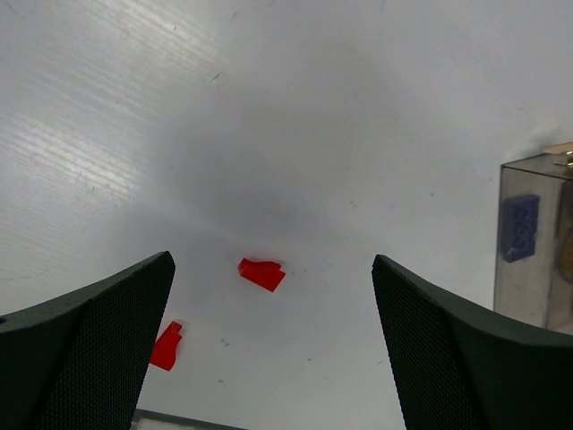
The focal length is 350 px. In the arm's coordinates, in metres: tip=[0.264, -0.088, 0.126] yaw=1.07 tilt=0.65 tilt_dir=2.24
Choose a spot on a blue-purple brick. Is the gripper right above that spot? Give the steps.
Blue-purple brick: at (519, 227)
Where the gripper would land: (233, 197)
Offset right in the picture ≈ 0.266 m
Offset up in the picture ≈ -0.041 m
Picture right, in the arm's axes = (cos(yaw), sin(yaw)) = (cos(1.07), sin(1.07)) = (0.480, 0.877)
Picture up, in the arm's axes = (-sin(yaw), cos(yaw)) = (-0.877, 0.480)
Move = offset right * picture right + offset up * picture up = 0.266 * (0.480, 0.877) + (-0.041) * (-0.877, 0.480) = (0.164, 0.214) m
New position = tip + move = (0.264, -0.088) + (0.164, 0.214) = (0.428, 0.126) m
Length of the move = sqrt(0.164^2 + 0.214^2) = 0.270 m
Lined up (within 0.02 m)? 0.270 >= 0.02, so no
